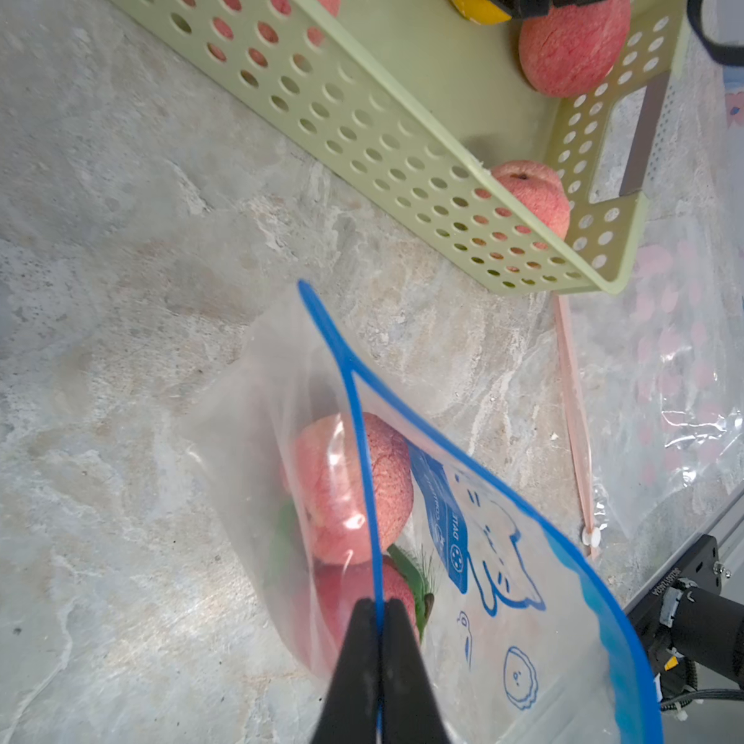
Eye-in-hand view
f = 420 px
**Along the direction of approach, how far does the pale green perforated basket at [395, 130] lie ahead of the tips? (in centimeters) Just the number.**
13.8

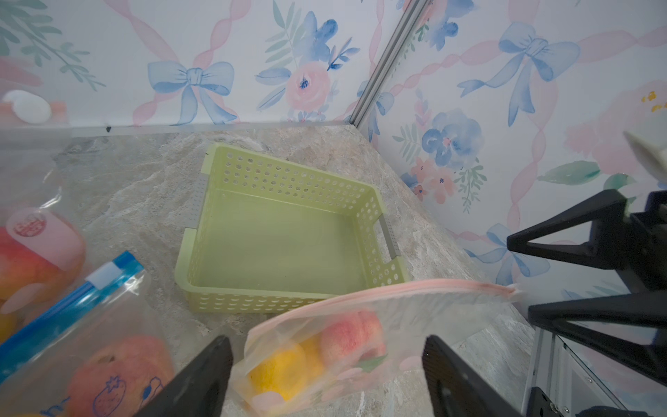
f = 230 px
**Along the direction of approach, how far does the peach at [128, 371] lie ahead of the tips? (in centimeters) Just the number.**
3.3

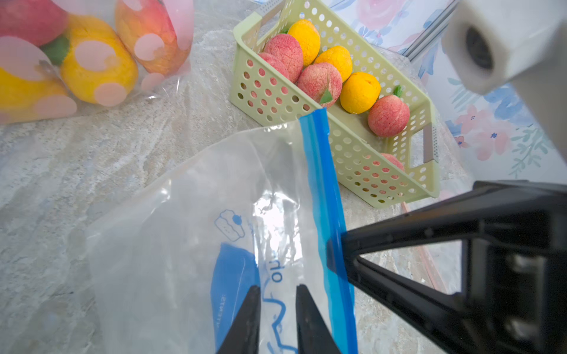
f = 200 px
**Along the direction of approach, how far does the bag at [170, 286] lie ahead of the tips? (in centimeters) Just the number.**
4.8

